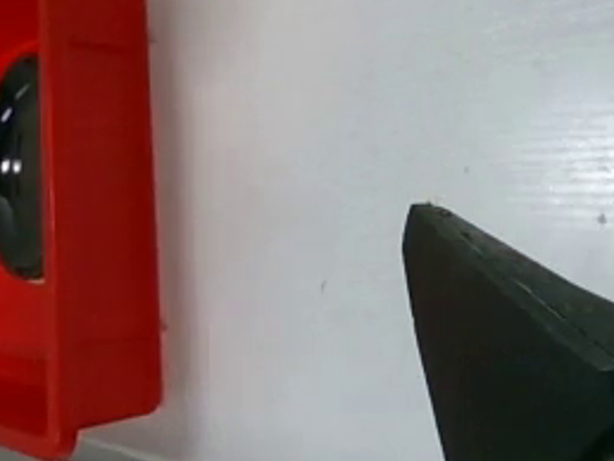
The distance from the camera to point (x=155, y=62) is 55 centimetres.
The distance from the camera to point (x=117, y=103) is 54 centimetres.
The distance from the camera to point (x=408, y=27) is 41 centimetres.
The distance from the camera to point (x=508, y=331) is 11 centimetres.
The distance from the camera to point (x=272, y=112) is 48 centimetres.
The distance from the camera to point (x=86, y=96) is 52 centimetres.
